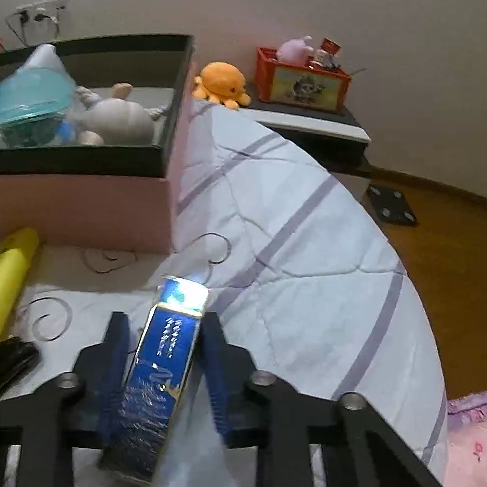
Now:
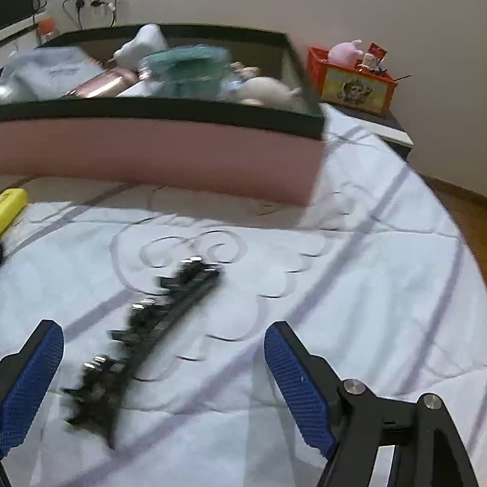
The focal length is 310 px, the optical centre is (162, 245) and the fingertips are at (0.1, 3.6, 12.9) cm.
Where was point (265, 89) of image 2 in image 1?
[109, 117]
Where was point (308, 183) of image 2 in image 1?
[161, 228]
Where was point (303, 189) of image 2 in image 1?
[156, 236]
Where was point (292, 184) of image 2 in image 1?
[140, 231]
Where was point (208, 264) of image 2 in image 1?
[27, 342]
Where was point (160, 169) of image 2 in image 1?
[7, 222]
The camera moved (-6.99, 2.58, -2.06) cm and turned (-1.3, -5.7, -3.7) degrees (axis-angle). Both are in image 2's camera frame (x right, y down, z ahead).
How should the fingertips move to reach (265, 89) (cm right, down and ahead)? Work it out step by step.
Same point in image 1: (109, 117)
Lens distortion: too large to triangulate
Estimated depth ~ 16.3 cm
Right of the camera ~ 6.3 cm
Down from the camera ~ -9.5 cm
From the fingertips = (right, down, depth) - fingertips = (6.3, -9.5, 16.3) - (0.1, 3.6, 12.9) = (6.2, -13.1, 3.4) cm
Would closing now pinch that exact spot? no
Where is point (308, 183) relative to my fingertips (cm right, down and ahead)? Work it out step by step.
Same point in image 1: (161, 228)
Lens distortion: too large to triangulate
Estimated depth ~ 15.9 cm
Right of the camera ~ 8.3 cm
Down from the camera ~ -3.5 cm
From the fingertips = (right, down, depth) - fingertips = (8.3, -3.5, 15.9) - (0.1, 3.6, 12.9) = (8.2, -7.1, 3.0) cm
Would closing now pinch that exact spot? no
